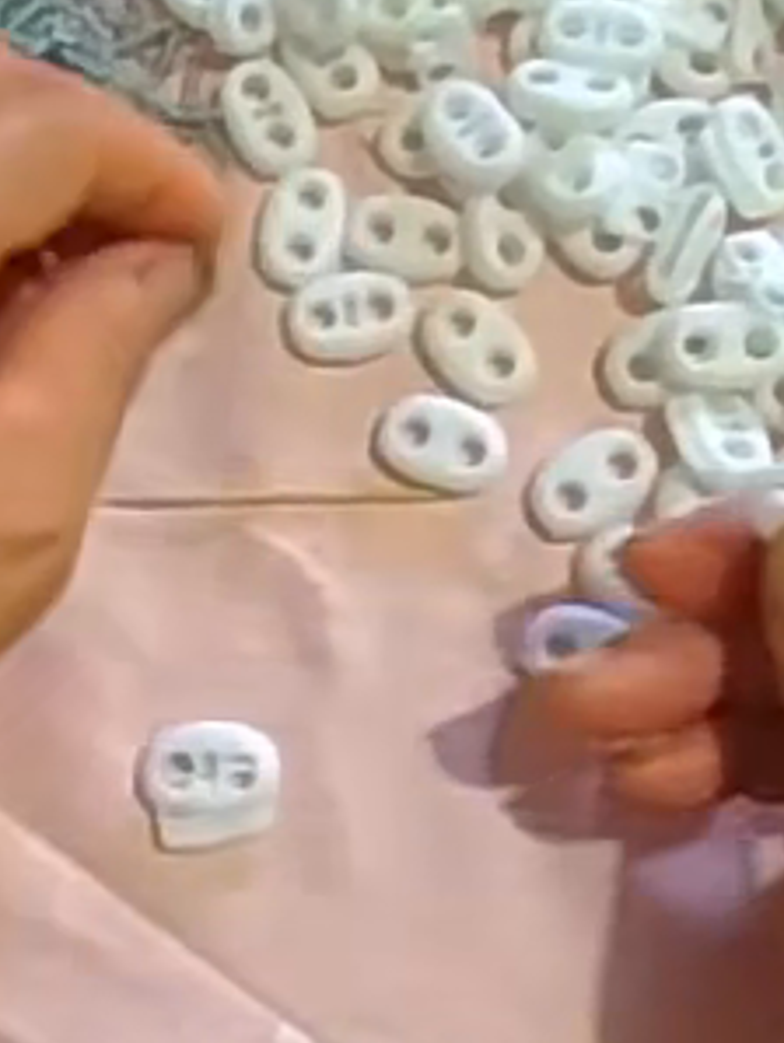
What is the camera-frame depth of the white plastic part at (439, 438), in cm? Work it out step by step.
Opposite edges: (371, 445), (508, 446)
Physical size across the view ≈ 2.4 cm
Apparent size = √((508 - 371)² + (446 - 445)²) = 137 px
Focal length ≈ 1990 px
Distance = focal length × physical size / apparent size = 1990 × 2.4 / 137 = 34.9 cm
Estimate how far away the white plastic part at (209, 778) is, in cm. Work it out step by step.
Opposite edges: (135, 786), (281, 786)
Physical size across the view ≈ 2.4 cm
Apparent size = 281 - 135 = 146 px
Distance = focal length × physical size / apparent size = 1990 × 2.4 / 146 = 32.7 cm
